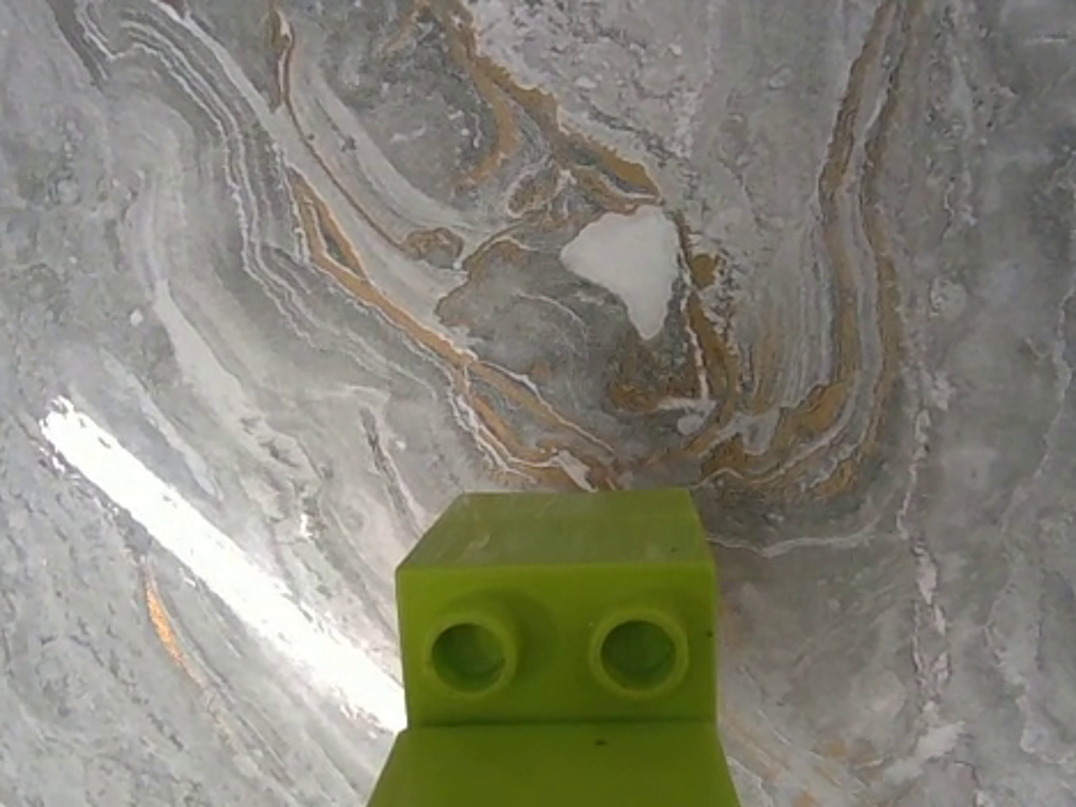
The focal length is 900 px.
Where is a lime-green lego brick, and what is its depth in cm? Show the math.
Pixel: (550, 608)
Edges: (399, 610), (714, 604)
Size in pixels = √((714 - 399)² + (610 - 604)²) = 315 px
Real size ≈ 3.1 cm
Distance from the camera = focal length × real size / size in pixels = 900 × 3.1 / 315 = 8.9 cm
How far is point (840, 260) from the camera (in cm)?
15.0
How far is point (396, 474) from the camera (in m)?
0.17
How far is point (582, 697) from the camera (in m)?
0.09
